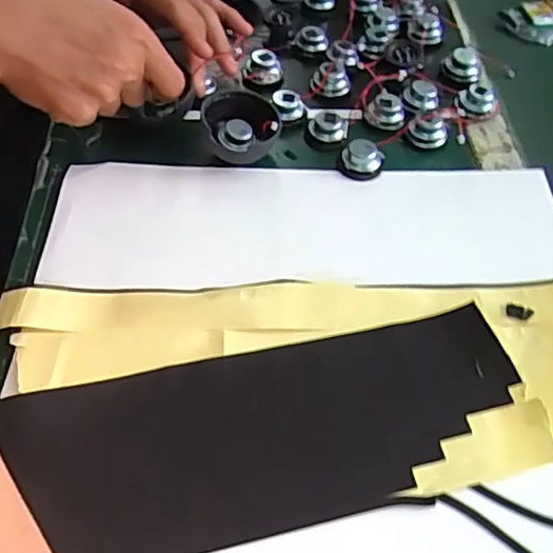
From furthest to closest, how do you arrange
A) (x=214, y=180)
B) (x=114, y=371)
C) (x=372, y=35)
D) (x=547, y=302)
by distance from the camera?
1. (x=372, y=35)
2. (x=214, y=180)
3. (x=547, y=302)
4. (x=114, y=371)

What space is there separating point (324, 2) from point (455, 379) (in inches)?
17.31

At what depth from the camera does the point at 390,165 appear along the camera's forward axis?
1.559 feet

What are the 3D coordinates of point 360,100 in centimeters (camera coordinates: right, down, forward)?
(7.4, -15.4, 51.7)

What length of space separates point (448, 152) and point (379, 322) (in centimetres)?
18.8

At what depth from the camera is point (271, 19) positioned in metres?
0.579

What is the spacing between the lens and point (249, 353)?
36.4 centimetres

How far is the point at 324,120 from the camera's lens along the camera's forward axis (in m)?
0.485

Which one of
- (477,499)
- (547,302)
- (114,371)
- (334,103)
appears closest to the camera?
(477,499)

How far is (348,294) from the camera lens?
39.3 cm

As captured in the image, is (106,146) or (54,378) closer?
(54,378)

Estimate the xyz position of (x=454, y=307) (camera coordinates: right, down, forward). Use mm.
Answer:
(118, 20, 390)

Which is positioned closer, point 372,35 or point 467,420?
point 467,420

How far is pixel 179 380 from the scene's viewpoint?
358 millimetres

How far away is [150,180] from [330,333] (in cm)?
19.2

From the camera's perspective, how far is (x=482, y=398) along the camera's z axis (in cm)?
33.9

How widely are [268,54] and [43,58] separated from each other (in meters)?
0.213

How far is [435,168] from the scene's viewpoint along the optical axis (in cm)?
48.1

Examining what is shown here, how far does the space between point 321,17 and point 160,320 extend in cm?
39.5

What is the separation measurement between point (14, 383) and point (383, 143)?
328 mm

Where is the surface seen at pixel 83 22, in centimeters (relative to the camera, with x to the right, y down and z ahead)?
(-12.4, -16.3, 38.2)

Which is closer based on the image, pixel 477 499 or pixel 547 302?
pixel 477 499

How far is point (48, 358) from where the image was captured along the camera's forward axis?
35.8cm
